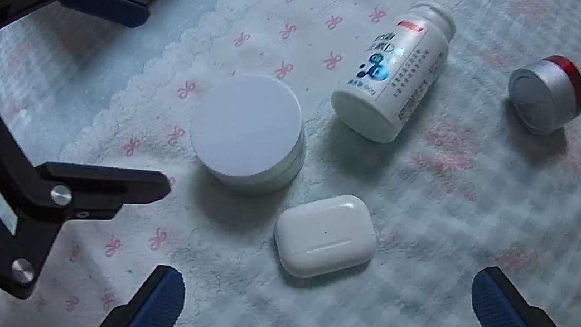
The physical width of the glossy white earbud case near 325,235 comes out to 2 inches.
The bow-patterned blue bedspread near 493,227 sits 8 inches from the camera.
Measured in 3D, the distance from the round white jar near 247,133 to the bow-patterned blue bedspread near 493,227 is 6 inches.
